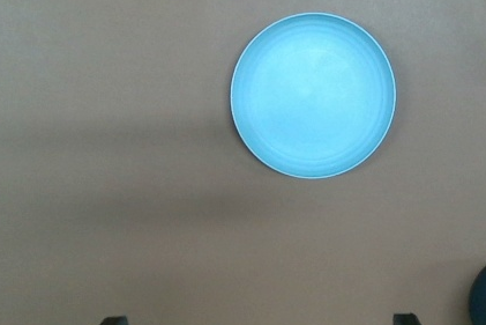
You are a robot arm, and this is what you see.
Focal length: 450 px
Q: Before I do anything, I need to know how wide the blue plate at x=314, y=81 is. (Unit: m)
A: 0.202 meters.
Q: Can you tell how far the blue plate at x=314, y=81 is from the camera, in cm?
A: 55.3 centimeters.
